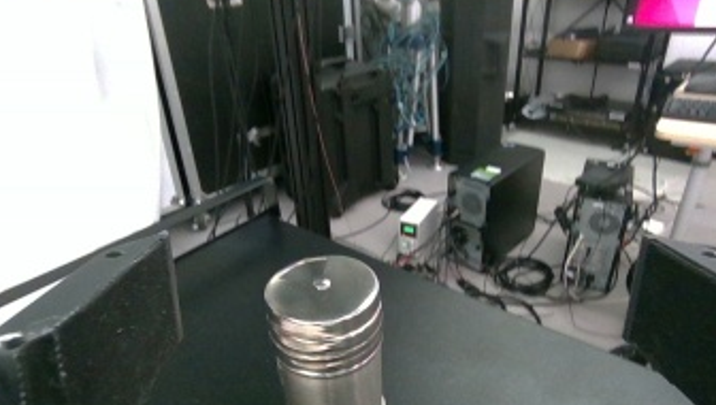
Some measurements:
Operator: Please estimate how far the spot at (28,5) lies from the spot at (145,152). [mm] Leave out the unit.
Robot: 548
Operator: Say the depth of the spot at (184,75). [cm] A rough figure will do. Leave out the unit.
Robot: 180
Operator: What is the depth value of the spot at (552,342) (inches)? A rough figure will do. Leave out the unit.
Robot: 9
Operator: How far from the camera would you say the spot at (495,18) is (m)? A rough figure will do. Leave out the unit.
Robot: 2.16
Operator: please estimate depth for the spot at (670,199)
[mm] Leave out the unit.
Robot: 2003
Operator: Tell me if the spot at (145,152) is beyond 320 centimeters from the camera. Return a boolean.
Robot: False
